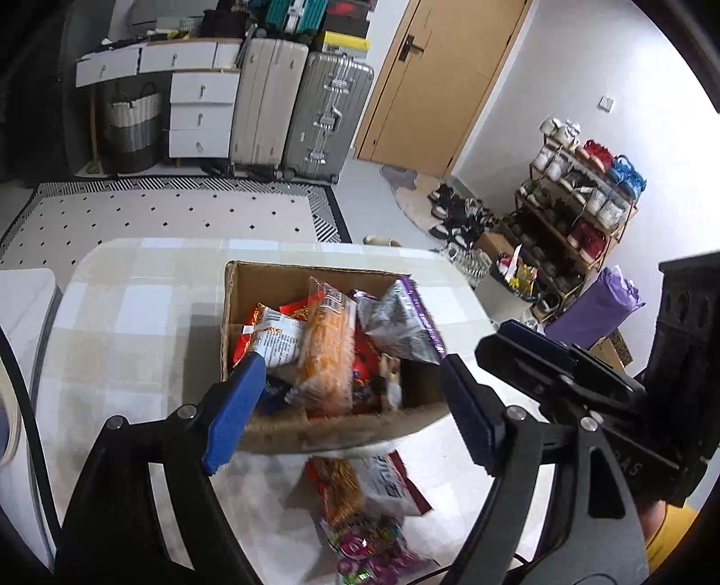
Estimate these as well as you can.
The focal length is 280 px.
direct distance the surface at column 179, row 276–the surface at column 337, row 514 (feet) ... 1.2
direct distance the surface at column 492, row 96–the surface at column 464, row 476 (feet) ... 10.6
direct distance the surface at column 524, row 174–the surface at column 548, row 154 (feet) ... 2.2
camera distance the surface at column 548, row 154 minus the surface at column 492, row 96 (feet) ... -2.6
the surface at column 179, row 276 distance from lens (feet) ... 1.1
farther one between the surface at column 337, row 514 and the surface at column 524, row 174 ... surface at column 524, row 174
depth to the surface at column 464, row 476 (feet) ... 0.9
